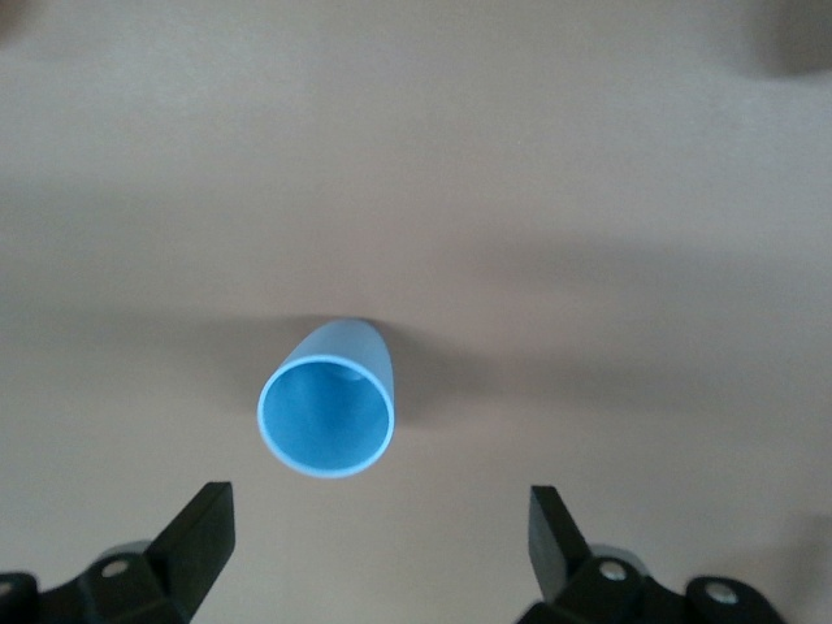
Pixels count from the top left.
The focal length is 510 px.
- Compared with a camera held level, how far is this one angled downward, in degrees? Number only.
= 72
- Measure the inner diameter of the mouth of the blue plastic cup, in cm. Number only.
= 7.3
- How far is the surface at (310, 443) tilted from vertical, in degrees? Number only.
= 5
